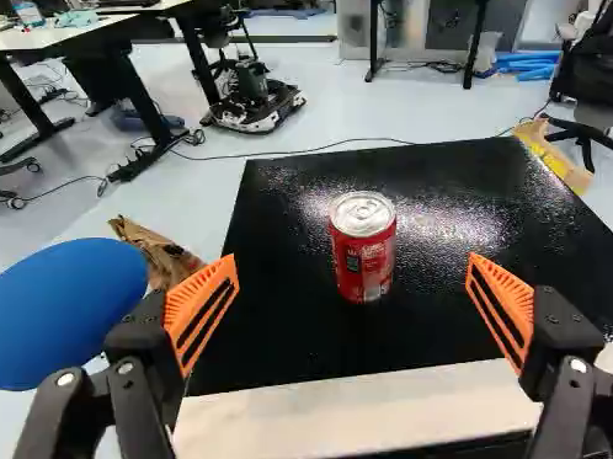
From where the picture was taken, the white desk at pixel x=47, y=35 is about 128.9 cm away.
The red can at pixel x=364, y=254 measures 5.4 cm across.
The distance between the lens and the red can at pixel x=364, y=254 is 24.3 cm.
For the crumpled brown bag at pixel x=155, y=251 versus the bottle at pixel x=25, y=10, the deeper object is the bottle.
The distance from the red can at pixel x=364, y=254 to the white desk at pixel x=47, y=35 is 190.3 cm.
